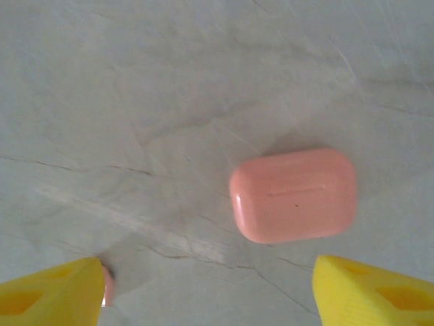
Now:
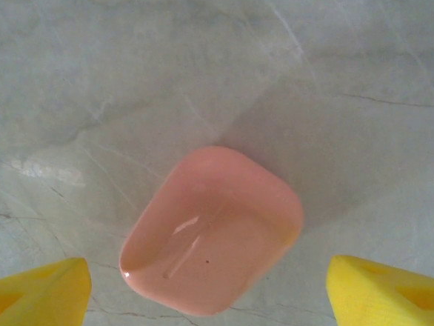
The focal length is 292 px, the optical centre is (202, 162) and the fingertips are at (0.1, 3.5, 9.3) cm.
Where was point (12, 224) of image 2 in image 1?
[150, 180]
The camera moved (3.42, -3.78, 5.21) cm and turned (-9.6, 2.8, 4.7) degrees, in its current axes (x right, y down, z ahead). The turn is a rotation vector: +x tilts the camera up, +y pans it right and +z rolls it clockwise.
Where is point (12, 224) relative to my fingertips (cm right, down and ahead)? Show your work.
Match in image 1: (150, 180)
Lens distortion: small
Without the rotation = (150, 180) rotated by (9.6, -2.8, -4.7) degrees = (135, 136)
Parallax in x = 135 − 12 = 123 px
Pixels from centre = 135 − 202 = -67 px
Depth = (focal length × move right − pixels from centre × move ahead) ÷ parallax = (292 × 3.42 − (-67) × 5.21) ÷ 123 = (998.64 − (-349.07)) ÷ 123 = 1347.71 ÷ 123 = 11.0 cm
Right of the camera = (x − centre x) × depth ÷ focal length = (12 − 202) × 11.0 ÷ 292 = -7.2 cm
Down from the camera = (y − centre y) × depth ÷ focal length = (224 − 162) × 11.0 ÷ 292 = 2.3 cm
From the fingertips = (right, down, depth) − fingertips = (-7.2, 2.3, 11.0) − (0.1, 3.5, 9.3) = (-7.3, -1.2, 1.7) cm
Between the fingers? no
